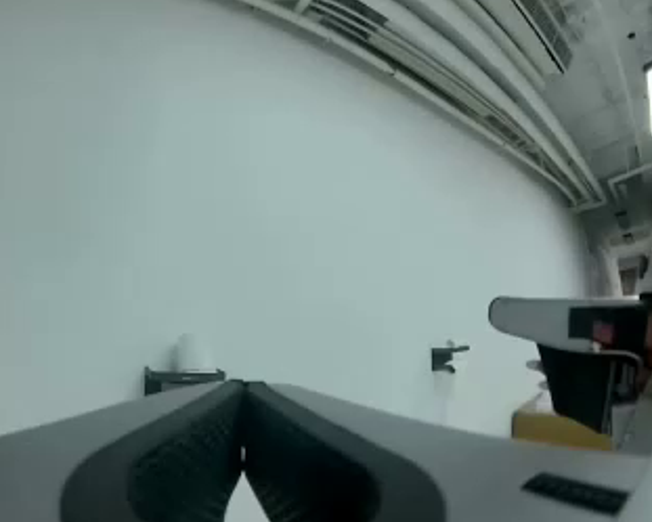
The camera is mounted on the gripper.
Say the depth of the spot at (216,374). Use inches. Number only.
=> 26.7
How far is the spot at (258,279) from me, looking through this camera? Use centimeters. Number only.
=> 88.3
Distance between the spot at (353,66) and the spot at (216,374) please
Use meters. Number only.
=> 1.471
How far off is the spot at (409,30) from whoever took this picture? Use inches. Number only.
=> 49.3
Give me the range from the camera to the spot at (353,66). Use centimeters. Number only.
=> 141.6
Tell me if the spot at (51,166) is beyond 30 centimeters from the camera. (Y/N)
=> Y
